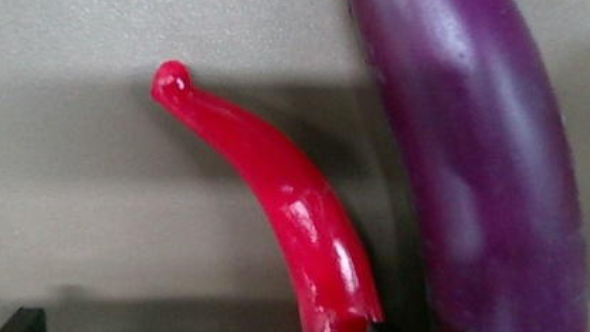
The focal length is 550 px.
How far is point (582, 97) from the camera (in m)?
0.162
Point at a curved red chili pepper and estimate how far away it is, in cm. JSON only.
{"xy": [326, 257], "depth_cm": 14.2}
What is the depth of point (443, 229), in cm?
13.2
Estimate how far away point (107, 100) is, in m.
0.157
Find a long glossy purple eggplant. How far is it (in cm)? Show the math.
Location: (453, 54)
Endpoints: (410, 186), (567, 146)
Span in the image = √((567 - 410)² + (186 - 146)²) = 162 px
Real span ≈ 3.7 cm
Distance = focal length × real span / span in the image = 550 × 3.7 / 162 = 12.6 cm
